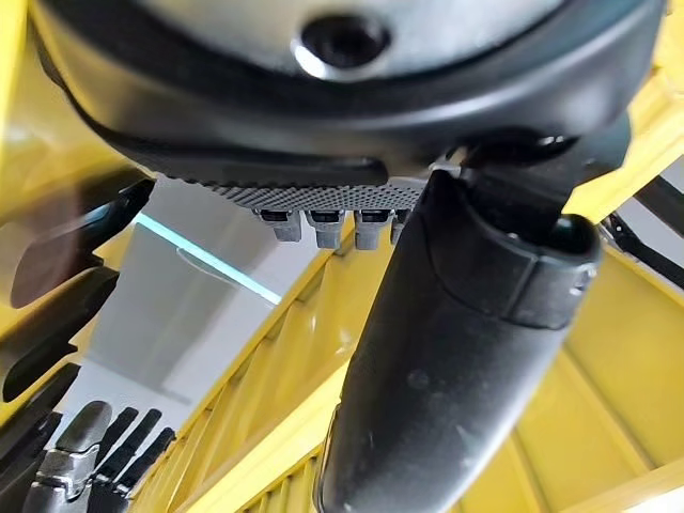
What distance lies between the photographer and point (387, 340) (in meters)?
0.072

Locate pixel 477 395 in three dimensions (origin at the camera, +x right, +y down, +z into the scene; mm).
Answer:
(24, 26, 67)

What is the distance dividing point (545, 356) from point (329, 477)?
0.067m

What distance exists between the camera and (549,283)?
0.188 ft

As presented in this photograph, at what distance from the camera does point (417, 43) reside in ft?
0.145

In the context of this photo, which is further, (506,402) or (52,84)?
(52,84)

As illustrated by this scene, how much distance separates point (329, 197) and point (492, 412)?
0.064 m

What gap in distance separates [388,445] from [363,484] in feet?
0.054

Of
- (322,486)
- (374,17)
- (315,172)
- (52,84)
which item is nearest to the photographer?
(374,17)

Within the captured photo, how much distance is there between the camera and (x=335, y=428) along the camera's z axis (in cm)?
9.1

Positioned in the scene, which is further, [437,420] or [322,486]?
[322,486]

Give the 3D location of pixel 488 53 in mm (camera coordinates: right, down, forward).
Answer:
(18, -30, 45)

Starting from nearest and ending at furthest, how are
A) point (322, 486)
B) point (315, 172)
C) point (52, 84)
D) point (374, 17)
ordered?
point (374, 17) < point (315, 172) < point (322, 486) < point (52, 84)

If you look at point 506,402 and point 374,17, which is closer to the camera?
point 374,17

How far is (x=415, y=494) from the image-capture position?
80 millimetres

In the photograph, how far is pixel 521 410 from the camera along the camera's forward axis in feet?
0.236

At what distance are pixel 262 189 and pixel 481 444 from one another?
79mm

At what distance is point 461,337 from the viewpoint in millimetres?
63

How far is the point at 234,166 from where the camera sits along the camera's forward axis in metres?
0.063

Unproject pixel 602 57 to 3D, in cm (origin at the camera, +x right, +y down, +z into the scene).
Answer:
(3.2, -2.8, 4.2)

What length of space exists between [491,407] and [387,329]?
1.05 inches

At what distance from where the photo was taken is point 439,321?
6.4 centimetres

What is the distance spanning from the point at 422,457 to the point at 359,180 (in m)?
0.064
